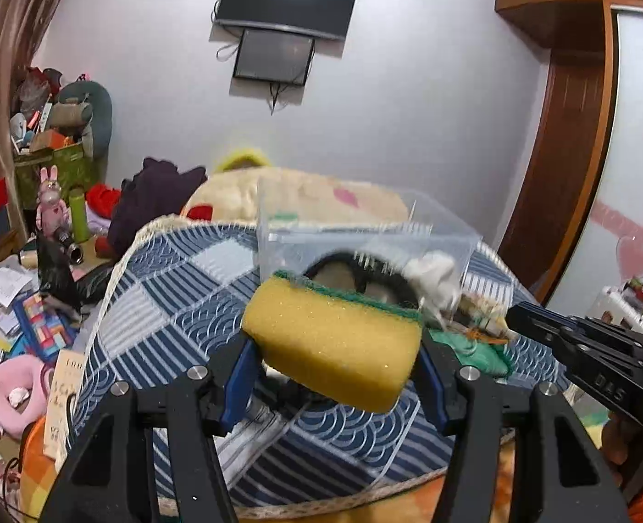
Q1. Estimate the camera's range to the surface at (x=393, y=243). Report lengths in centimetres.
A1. 27.0 centimetres

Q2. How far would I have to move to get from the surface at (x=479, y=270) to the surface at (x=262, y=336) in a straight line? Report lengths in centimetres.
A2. 35.3 centimetres

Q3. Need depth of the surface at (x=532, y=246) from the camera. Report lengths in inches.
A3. 68.9 inches

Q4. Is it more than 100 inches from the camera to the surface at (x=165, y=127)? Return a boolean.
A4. False

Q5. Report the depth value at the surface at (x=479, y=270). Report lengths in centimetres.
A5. 35.2 centimetres

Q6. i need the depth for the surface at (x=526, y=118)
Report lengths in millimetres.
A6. 1629 millimetres

